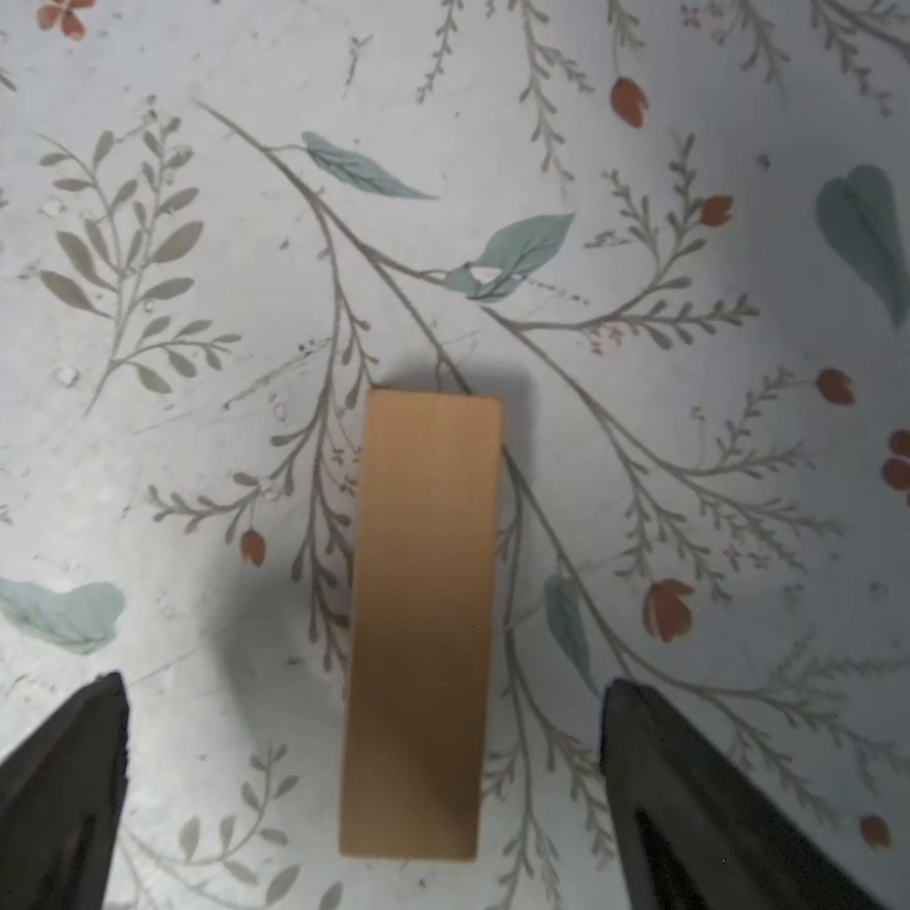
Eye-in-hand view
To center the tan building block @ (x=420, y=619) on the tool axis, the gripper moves 0.7 centimeters right and 0.6 centimeters up.
